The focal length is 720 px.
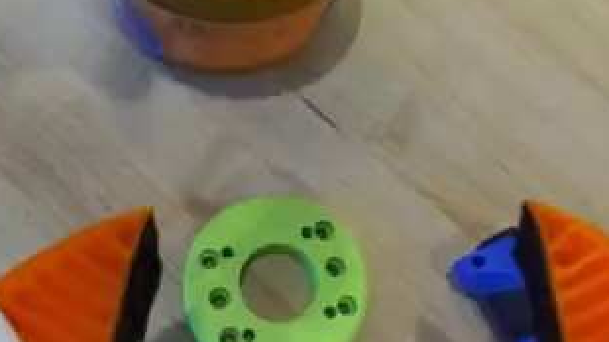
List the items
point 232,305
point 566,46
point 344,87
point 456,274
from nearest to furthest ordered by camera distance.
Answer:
point 232,305 < point 456,274 < point 344,87 < point 566,46

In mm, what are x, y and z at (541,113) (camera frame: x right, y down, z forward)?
(141, -34, 422)

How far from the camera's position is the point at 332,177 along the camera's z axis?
0.386 metres

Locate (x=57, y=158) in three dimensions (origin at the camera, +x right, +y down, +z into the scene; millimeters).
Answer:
(-123, -6, 364)

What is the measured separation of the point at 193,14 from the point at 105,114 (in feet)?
0.305

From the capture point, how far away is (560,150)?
416 mm

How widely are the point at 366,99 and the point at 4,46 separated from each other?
0.636 feet

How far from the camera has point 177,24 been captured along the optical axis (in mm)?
326

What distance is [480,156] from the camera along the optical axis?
0.405m

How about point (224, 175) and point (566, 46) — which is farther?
point (566, 46)

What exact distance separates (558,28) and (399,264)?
18.9 cm

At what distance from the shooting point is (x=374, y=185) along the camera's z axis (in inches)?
15.28

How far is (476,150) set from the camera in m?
0.406

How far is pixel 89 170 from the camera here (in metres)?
0.365

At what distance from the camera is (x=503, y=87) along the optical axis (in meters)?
0.424

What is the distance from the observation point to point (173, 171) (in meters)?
0.372

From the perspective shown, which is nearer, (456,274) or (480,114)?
(456,274)

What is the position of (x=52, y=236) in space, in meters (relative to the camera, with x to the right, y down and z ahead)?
(-0.121, 0.032, 0.350)

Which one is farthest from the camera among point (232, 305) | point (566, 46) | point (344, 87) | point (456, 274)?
point (566, 46)

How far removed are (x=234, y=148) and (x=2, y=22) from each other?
0.138 metres

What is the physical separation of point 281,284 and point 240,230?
3.5cm

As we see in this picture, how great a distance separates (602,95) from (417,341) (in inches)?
7.69

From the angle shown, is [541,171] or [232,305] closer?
[232,305]
